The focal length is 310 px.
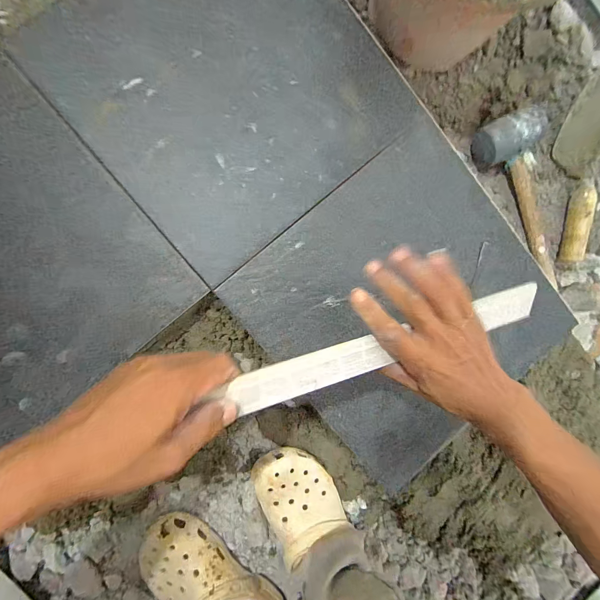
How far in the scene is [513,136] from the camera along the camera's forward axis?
0.462 metres

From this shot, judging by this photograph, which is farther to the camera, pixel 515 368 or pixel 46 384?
pixel 515 368

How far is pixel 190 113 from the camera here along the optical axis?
1.345 feet

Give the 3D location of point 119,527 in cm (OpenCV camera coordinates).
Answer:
(-27.1, 34.3, 46.3)

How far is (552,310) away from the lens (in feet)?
1.603

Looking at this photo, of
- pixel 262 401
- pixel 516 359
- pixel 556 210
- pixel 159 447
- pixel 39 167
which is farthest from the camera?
pixel 556 210

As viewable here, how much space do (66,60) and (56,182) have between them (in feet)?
0.506

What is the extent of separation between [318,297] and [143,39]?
40.5cm

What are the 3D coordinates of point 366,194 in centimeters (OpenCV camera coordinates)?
(9.5, -15.1, 44.0)

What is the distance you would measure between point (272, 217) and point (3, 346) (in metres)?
0.379

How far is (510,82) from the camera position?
20.66 inches

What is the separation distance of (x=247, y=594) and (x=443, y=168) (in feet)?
2.178

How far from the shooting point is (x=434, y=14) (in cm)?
37.8

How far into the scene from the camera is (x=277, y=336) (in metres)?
0.430

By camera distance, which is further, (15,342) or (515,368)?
(515,368)

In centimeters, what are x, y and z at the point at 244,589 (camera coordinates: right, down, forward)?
(-7.8, 40.6, 43.2)

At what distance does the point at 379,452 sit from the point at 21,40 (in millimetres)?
724

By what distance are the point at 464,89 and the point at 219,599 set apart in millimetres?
856

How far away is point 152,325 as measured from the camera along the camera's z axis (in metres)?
0.409

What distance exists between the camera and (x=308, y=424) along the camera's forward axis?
1.574 ft

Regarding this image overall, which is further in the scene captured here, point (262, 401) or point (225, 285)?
point (225, 285)

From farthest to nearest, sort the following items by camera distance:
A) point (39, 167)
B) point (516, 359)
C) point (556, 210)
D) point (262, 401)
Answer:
point (556, 210), point (516, 359), point (39, 167), point (262, 401)

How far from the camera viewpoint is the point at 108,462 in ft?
0.603
